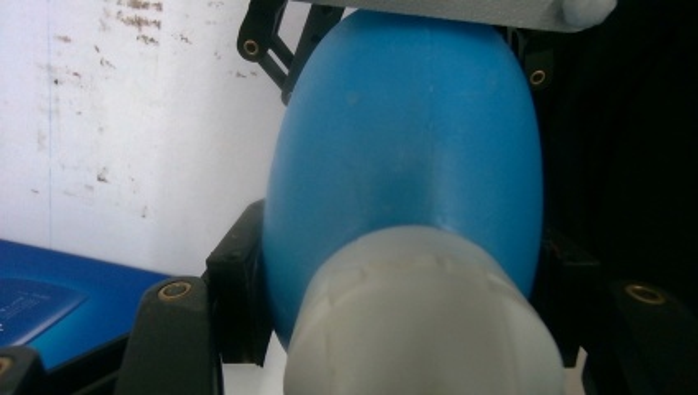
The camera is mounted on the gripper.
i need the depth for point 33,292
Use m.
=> 0.259 metres.
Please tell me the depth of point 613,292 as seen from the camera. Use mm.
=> 65 millimetres, roughly.
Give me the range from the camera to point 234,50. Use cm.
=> Maybe 25.7 centimetres.
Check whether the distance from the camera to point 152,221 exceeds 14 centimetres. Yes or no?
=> Yes.
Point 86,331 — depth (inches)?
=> Somewhere near 9.4 inches.
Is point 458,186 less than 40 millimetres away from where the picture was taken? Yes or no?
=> No.
